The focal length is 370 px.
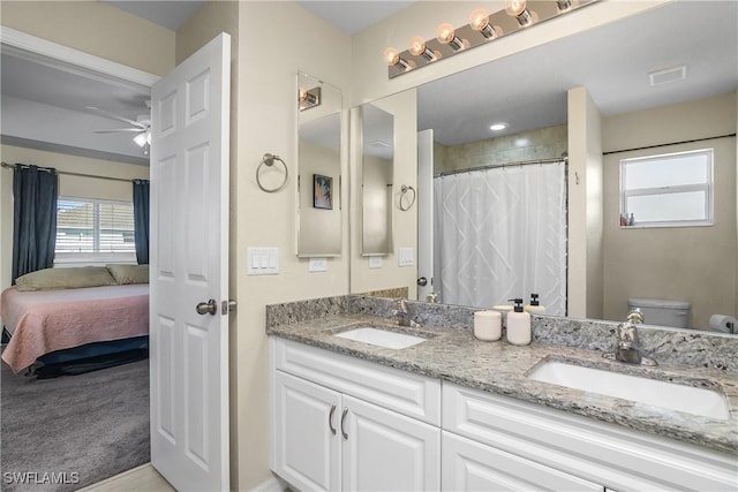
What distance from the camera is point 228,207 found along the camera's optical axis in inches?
64.5

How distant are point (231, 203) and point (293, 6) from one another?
1.08m

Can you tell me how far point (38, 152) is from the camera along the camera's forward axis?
15.3ft

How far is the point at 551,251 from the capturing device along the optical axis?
154 centimetres

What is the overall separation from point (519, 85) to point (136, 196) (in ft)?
18.6

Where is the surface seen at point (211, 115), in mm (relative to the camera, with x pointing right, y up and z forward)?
(-690, 571, 1620)

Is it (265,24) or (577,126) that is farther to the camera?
(265,24)

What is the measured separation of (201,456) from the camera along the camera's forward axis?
1.70m

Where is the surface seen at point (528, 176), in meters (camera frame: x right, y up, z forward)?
(0.69, 0.30, 1.59)

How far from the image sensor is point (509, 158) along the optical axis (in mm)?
1640

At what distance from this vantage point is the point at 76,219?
5105mm

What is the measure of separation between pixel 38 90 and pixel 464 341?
462 centimetres

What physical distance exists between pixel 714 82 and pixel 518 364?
3.59 ft

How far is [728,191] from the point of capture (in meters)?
1.17

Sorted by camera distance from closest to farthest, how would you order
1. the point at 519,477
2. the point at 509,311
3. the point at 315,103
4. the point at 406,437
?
the point at 519,477, the point at 406,437, the point at 509,311, the point at 315,103

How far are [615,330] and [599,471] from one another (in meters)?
0.58

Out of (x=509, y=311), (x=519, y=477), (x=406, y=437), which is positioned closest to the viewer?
(x=519, y=477)

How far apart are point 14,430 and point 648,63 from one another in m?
3.98

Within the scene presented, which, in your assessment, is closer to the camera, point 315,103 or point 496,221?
point 496,221

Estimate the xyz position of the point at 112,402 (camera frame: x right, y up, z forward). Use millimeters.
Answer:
(-2006, -1226, 2891)

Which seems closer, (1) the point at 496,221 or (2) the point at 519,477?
(2) the point at 519,477

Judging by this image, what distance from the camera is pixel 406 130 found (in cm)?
197

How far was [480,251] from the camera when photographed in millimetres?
1732
